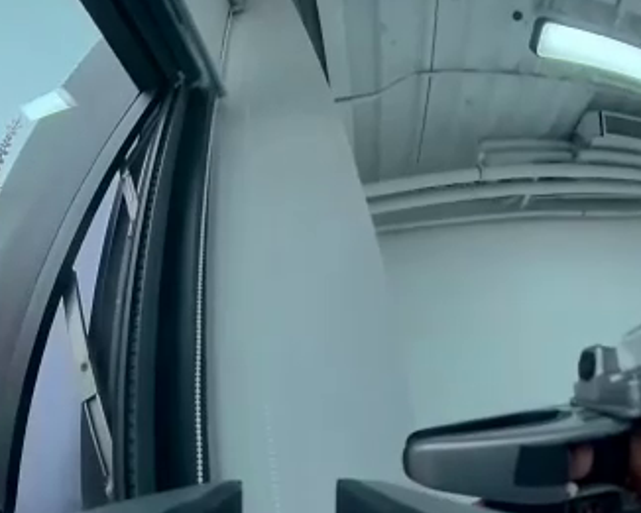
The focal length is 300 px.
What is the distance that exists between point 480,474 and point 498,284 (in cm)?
224.6

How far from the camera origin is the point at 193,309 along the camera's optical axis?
326 millimetres

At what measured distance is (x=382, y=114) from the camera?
5.967 feet

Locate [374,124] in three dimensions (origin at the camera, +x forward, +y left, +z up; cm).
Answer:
(186.6, -33.8, 82.6)

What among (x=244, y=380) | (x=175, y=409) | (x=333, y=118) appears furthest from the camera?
(x=333, y=118)

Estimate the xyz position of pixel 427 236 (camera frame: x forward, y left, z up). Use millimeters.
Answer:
(2262, -809, 167)

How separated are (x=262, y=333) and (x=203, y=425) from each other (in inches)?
4.99

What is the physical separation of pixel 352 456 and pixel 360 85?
1.800 metres

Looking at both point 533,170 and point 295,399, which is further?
point 533,170

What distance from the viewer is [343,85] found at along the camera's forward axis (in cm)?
146.0

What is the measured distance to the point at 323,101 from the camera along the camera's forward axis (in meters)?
0.547

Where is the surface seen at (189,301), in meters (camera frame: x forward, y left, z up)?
(0.328, 0.155, -0.049)

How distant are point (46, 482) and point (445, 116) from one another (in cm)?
234.5

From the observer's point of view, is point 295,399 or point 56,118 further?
point 56,118

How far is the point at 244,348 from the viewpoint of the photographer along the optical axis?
32.4cm

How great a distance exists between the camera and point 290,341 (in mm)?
322

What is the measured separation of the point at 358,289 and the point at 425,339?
5.648 ft

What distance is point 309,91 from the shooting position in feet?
1.880

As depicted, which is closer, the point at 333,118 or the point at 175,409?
the point at 175,409

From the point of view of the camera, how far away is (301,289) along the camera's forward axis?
35.4cm

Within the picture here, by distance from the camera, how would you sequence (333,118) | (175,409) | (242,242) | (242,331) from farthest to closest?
(333,118)
(242,242)
(242,331)
(175,409)

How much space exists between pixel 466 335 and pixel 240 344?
189.6 centimetres

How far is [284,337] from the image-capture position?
0.326m
